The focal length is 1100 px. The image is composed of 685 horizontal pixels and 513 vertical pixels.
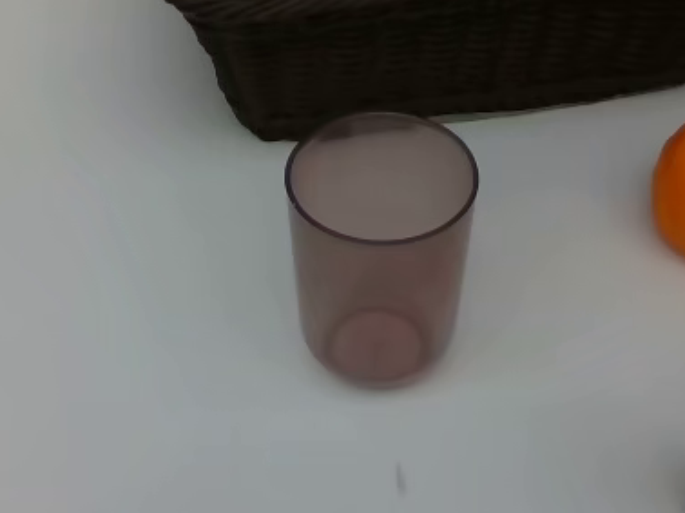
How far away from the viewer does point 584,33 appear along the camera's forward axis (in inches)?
20.70

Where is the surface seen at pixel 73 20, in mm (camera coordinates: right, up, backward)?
(-153, 133, -625)

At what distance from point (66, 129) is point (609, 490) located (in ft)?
1.05

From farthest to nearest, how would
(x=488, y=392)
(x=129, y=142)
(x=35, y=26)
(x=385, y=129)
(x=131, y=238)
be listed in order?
(x=35, y=26) → (x=129, y=142) → (x=131, y=238) → (x=488, y=392) → (x=385, y=129)

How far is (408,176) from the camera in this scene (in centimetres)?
42.5

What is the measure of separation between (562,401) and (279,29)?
199 mm

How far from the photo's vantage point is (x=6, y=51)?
1.991 ft

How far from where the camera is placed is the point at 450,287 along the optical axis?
41.5 centimetres

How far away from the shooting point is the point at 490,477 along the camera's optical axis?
42.9 cm

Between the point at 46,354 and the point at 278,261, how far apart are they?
11.1cm

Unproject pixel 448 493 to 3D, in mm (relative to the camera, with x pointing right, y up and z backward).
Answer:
(41, -91, -424)

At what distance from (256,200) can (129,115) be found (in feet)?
0.31

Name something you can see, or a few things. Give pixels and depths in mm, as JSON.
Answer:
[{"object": "cup", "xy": [381, 249], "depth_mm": 378}]

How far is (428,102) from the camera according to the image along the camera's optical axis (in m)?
0.55

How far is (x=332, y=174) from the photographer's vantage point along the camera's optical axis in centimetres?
41.9

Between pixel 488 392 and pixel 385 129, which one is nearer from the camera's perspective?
pixel 385 129

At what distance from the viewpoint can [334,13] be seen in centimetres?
47.9
